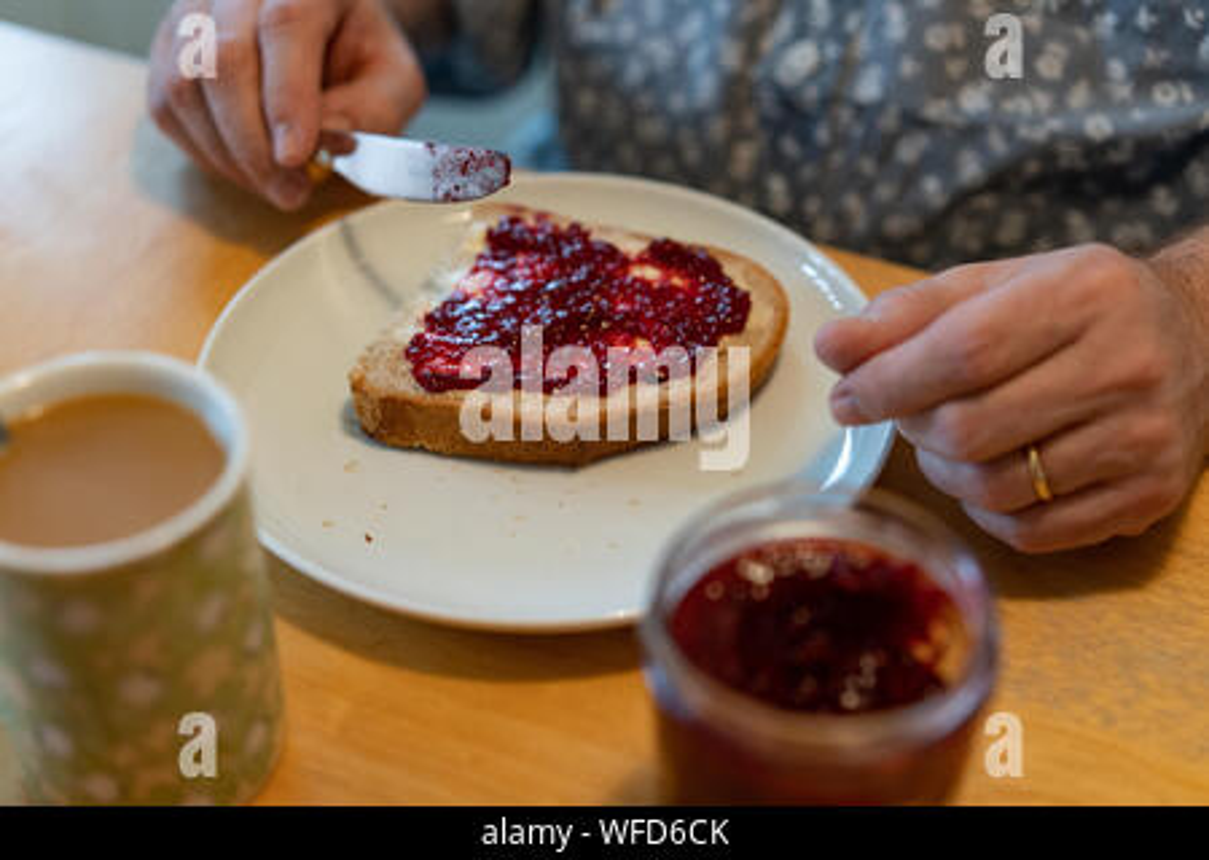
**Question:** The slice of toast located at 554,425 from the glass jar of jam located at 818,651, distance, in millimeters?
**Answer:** 155

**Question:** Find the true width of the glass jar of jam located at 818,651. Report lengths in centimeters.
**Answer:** 7.4

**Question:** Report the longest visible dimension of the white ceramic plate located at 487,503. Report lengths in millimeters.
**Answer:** 190

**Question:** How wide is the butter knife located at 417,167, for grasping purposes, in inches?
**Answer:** 0.8

